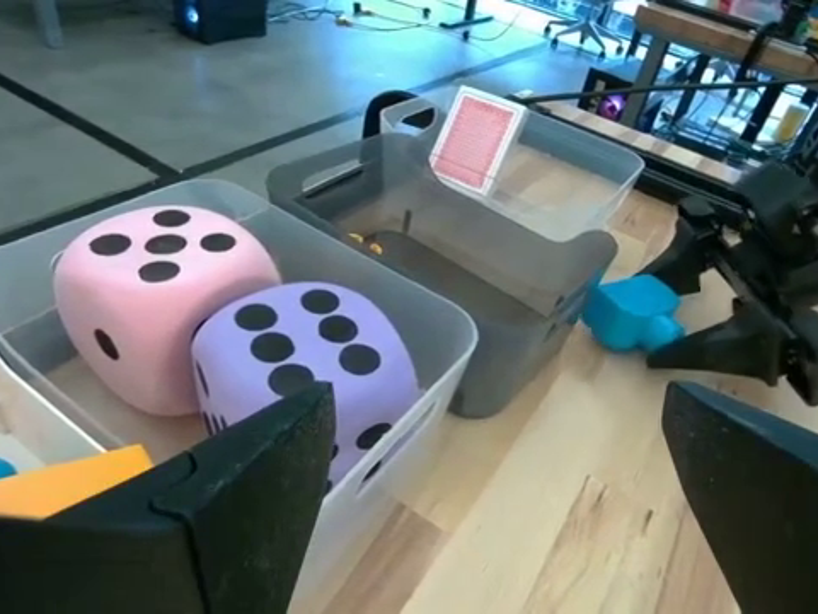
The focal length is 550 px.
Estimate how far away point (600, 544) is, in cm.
27.9
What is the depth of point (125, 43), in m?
2.962
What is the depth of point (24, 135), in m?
2.086
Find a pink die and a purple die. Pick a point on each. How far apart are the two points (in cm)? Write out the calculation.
Pink die: pixel (149, 316), depth ≈ 23.4 cm
Purple die: pixel (311, 369), depth ≈ 21.6 cm
Gap across the image ≈ 7.7 cm
Depth gap = 23.4 - 21.6 = 1.8 cm
Straight-line distance = sqrt(gap across the image^2 + depth gap^2) = sqrt(7.7^2 + 1.8^2) = 7.9 cm
